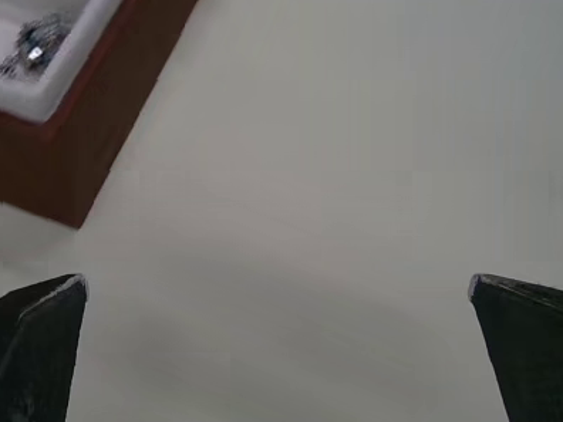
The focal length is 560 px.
Out of the spot at [141, 120] and the spot at [63, 361], which is closer in? Tell me briefly. -> The spot at [63, 361], by the look of it.
Depth reading at the spot at [509, 296]? Answer in inches. Tell me briefly. -> 3.6 inches, roughly.
How far off is the spot at [56, 371] from whoever took this picture? Answer in inches. Tell me briefly. -> It's about 3.2 inches away.
How far from the camera would you say the spot at [154, 93] is? Answer in inches. Tell me briefly. -> It's about 7.9 inches away.
Using depth, how far is the spot at [56, 371] from the spot at [154, 93]? Answer in inches. Tell me briefly. -> About 5.5 inches apart.
